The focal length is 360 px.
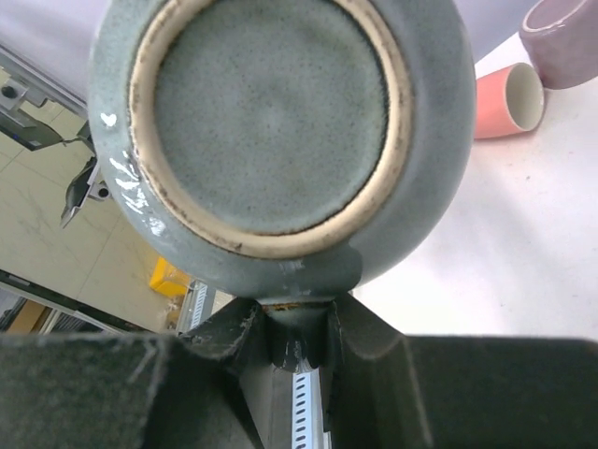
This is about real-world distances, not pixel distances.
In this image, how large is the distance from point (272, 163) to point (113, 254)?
3000mm

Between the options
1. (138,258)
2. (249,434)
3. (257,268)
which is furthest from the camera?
(138,258)

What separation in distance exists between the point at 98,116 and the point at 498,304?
40.0 centimetres

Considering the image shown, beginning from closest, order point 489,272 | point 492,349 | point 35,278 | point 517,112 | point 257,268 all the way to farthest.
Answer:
point 492,349 < point 257,268 < point 489,272 < point 517,112 < point 35,278

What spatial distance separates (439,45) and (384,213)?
41mm

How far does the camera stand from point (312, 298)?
0.335 feet

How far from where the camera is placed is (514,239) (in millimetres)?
400

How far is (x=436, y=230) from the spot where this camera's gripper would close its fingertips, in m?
0.386

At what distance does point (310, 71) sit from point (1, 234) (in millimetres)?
2915

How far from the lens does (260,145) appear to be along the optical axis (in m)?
0.086

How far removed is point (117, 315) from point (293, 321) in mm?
2854

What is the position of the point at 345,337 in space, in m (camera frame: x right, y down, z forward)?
(0.009, 0.023, 0.075)

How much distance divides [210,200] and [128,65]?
1.39 inches

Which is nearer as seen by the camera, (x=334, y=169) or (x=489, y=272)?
(x=334, y=169)

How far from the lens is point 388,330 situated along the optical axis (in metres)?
0.080

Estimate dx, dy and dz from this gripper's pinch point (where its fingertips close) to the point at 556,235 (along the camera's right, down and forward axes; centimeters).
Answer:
(26.4, -0.9, 22.0)

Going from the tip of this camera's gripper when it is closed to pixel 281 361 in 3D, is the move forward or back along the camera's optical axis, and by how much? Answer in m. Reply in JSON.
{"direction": "back", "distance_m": 0.036}

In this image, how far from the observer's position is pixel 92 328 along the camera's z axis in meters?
2.559

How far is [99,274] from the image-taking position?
2.597 meters

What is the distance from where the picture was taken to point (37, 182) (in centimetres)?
254.7

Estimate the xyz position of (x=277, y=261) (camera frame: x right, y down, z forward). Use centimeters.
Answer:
(-0.6, 0.9, 9.2)

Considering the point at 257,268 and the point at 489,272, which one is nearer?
the point at 257,268

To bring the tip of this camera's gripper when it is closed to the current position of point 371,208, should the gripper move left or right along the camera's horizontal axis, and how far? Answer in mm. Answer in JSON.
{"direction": "right", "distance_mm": 19}

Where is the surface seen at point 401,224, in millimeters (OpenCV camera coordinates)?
(26, -1, 94)

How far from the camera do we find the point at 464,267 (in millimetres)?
427

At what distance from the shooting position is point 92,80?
0.278ft

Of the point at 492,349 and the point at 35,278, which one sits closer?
the point at 492,349
